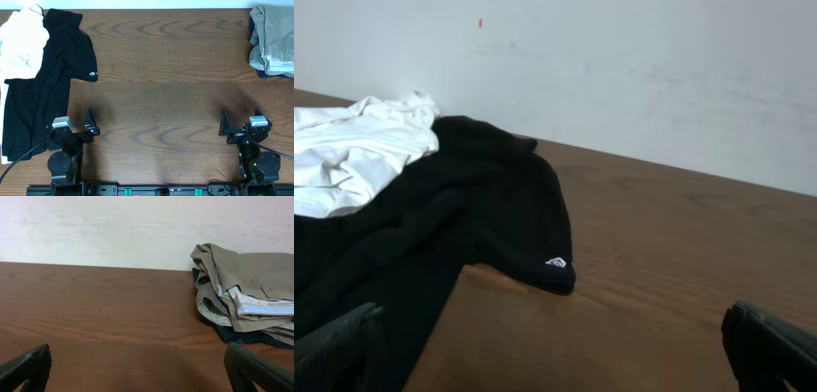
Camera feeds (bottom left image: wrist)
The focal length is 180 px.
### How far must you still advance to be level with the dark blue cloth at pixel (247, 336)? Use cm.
19.4

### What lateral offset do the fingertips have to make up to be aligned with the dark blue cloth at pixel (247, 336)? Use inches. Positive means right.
8.1

